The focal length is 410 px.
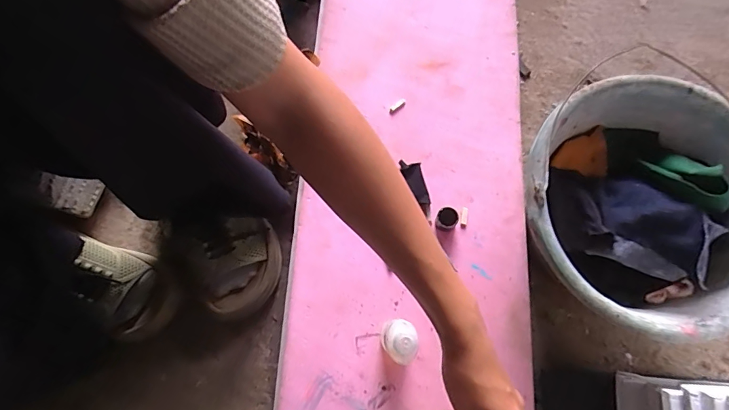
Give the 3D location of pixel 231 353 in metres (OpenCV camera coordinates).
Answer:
(-0.162, 0.182, 0.498)

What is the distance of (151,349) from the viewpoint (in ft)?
1.644

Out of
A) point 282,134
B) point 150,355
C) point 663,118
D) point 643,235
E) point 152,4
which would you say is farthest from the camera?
point 150,355

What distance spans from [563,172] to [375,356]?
294mm

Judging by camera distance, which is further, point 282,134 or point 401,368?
point 401,368

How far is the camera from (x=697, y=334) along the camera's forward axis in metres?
0.356

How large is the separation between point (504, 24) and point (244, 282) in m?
0.491

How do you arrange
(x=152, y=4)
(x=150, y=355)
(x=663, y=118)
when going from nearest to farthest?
(x=152, y=4) < (x=663, y=118) < (x=150, y=355)

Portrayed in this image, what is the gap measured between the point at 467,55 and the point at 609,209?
0.272 meters

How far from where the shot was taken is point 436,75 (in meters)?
0.550

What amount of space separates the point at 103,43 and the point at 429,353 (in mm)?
460

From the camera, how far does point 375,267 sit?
470 millimetres

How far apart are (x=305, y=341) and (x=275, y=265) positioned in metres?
0.106

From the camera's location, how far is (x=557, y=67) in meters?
0.607

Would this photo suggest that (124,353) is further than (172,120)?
Yes

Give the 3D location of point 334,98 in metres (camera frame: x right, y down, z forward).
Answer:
(-0.019, -0.069, 0.263)

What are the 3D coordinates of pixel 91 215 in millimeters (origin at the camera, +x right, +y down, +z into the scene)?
(-369, 14, 552)

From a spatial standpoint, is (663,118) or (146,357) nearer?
(663,118)

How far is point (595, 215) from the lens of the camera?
40.7 cm

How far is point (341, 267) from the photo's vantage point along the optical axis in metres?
0.471

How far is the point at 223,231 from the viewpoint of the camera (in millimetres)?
479

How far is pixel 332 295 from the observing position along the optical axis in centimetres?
46.3

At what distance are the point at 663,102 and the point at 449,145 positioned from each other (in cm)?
22.7
